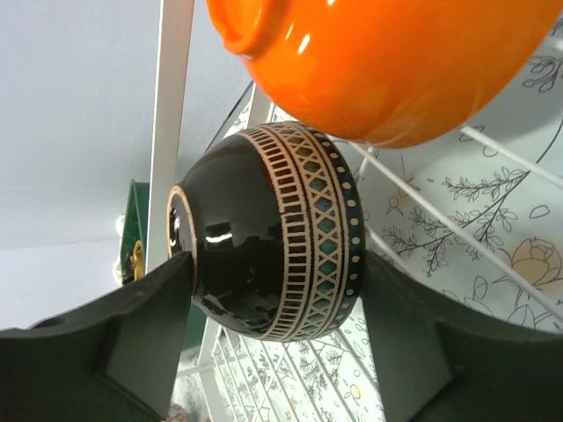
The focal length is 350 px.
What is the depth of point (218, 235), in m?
0.121
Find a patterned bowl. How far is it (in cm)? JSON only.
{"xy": [265, 211], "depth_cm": 11.8}
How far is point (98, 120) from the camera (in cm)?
37.1
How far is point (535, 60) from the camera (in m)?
0.124
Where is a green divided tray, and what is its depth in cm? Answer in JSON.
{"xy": [139, 217], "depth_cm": 42.1}
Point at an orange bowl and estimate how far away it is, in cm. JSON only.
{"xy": [378, 72], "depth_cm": 7.9}
